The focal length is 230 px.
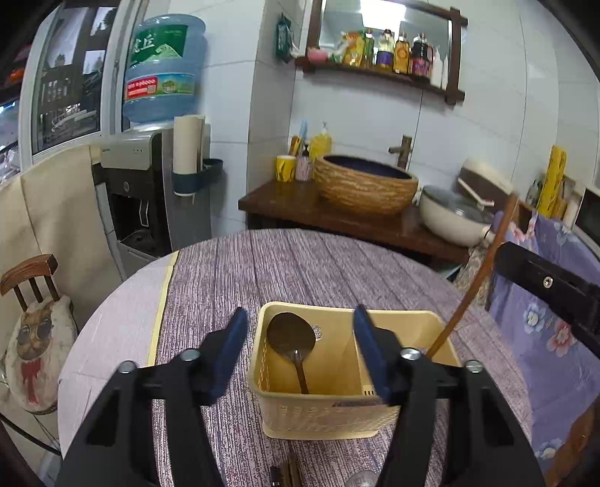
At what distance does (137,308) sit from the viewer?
0.298 metres

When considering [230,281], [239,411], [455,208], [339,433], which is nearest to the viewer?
[339,433]

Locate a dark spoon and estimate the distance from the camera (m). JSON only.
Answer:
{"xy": [291, 337], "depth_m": 0.162}

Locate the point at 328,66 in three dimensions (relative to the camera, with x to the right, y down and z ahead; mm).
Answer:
(118, -787, 736)

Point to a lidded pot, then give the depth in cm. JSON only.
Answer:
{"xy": [450, 217], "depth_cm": 56.9}

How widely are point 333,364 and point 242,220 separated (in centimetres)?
73.7

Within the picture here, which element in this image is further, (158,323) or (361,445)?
(158,323)

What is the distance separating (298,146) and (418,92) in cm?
62.3

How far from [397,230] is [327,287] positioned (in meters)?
0.369

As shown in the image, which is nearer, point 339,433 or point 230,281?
point 339,433

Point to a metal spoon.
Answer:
(362, 480)

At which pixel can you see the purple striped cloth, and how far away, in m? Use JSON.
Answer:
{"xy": [300, 262], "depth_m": 0.462}

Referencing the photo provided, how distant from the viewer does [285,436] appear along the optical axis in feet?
0.604

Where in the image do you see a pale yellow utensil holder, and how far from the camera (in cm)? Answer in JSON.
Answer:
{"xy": [330, 416], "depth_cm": 12.6}

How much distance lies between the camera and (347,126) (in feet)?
3.002

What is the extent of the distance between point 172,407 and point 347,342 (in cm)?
15.2

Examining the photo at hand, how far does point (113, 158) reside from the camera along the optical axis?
50.4 centimetres

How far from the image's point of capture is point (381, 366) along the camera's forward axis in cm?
6.9

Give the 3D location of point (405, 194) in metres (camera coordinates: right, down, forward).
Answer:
(0.329, -0.180, 0.655)

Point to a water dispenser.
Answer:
(150, 187)

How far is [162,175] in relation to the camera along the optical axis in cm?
54.7

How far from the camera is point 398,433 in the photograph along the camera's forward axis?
0.131 feet

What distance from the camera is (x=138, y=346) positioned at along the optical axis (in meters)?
0.244
